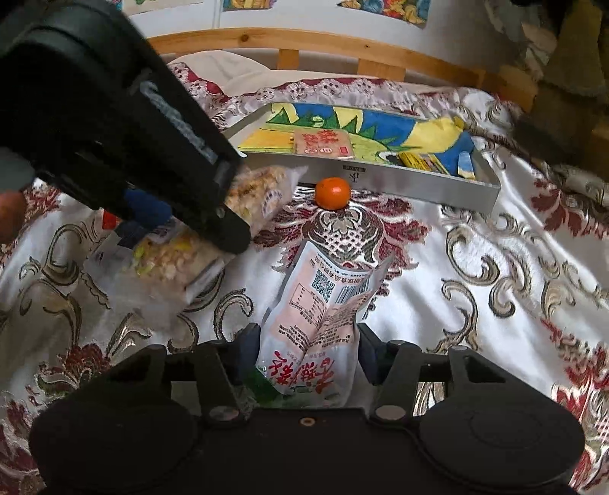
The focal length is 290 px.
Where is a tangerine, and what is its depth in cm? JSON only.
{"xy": [332, 193], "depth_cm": 25.2}
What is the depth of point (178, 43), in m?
0.490
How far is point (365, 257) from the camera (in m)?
0.239
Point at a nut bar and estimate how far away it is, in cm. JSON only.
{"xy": [170, 261], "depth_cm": 12.6}
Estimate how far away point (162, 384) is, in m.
0.063
